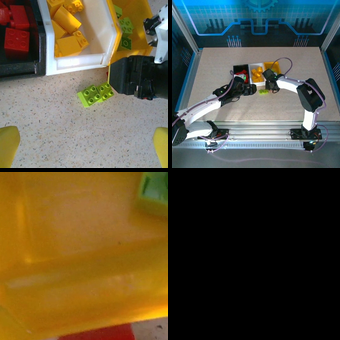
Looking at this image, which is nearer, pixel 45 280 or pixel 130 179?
pixel 45 280

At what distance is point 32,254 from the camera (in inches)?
3.98

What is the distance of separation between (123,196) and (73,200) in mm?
20

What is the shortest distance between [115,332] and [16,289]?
0.04 m

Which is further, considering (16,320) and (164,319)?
(164,319)

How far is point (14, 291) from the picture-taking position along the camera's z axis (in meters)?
0.06

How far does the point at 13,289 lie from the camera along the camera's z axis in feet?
0.20

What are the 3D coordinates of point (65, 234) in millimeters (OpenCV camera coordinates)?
(-7, -9, 103)

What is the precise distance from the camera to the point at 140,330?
0.10m

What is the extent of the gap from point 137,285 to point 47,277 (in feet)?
0.07

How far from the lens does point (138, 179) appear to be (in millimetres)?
100

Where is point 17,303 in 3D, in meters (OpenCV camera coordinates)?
(-0.017, 0.012, 0.062)

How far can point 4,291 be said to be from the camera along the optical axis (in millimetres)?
61

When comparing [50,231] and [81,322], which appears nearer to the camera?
[81,322]

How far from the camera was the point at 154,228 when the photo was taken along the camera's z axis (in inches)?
3.89

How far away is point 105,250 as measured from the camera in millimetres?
100

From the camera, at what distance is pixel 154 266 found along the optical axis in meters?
0.06

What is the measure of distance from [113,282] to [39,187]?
6.0 cm

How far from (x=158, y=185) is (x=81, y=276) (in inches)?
2.14

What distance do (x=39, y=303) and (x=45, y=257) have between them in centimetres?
4.1

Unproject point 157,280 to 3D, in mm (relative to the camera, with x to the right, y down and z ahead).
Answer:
(19, 6, 61)
